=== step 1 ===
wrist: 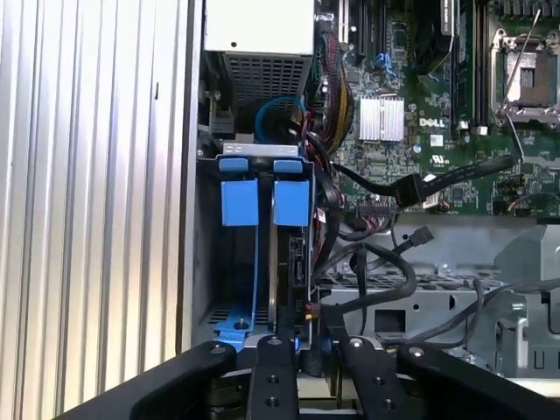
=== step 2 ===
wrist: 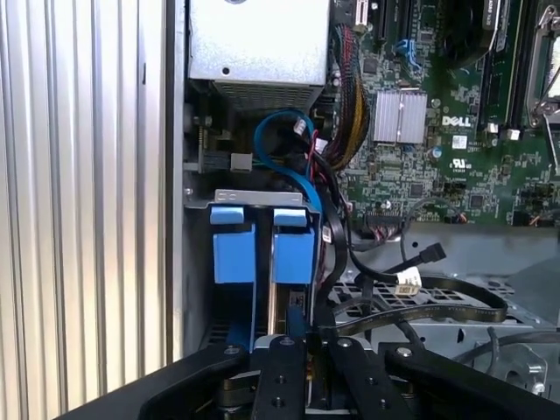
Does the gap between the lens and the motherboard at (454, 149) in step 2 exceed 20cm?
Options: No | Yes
Yes
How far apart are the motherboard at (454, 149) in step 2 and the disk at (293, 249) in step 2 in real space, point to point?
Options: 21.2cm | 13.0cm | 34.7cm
21.2cm
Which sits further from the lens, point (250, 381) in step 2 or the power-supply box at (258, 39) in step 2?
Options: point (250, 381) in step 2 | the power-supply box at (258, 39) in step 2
the power-supply box at (258, 39) in step 2
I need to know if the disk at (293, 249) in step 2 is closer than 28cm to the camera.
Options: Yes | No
Yes
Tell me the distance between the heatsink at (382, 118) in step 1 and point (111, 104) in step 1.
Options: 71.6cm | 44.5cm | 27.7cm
27.7cm
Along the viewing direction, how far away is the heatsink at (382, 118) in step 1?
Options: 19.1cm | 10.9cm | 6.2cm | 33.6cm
33.6cm
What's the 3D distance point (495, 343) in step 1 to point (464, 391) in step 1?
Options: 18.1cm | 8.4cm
18.1cm
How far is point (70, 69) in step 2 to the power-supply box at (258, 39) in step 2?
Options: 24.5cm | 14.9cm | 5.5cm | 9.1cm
24.5cm
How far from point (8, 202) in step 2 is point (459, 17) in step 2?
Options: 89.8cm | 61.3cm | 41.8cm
41.8cm
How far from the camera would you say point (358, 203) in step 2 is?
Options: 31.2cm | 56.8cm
31.2cm
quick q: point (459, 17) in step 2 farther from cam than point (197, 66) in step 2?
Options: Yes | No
Yes
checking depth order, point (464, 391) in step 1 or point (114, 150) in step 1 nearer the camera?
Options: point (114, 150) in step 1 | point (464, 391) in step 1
point (464, 391) in step 1
